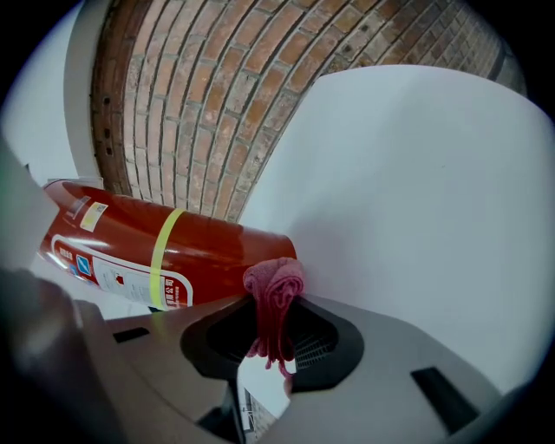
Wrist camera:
Need to know the nearer one: the surface at (x=370, y=193) or the surface at (x=297, y=244).
The surface at (x=370, y=193)
What is the distance between the camera and the surface at (x=223, y=277)? Give it in millimeters. Roughly is fine.
Roughly 121 millimetres
Depth-wise, which is further back, the bunched pink cloth located at (x=272, y=298) or the surface at (x=209, y=244)?
The surface at (x=209, y=244)
Determine whether the surface at (x=161, y=218) is located at a distance greater than 60 millimetres from the camera.
Yes
distance from camera to the surface at (x=270, y=297)? Give it in millimeters. Roughly is fine.
Roughly 90 millimetres
Between the bunched pink cloth located at (x=272, y=298) and the surface at (x=297, y=244), how far is it? Give it in millimeters. Roughly is fine.
Roughly 91 millimetres
distance from camera to the surface at (x=351, y=244)? Give it in millimeters. Roughly is fine.
Roughly 102 millimetres
How far is the surface at (x=351, y=244) away from the surface at (x=223, y=277)? Give it in millimeters. Roughly is fine.
Roughly 122 millimetres
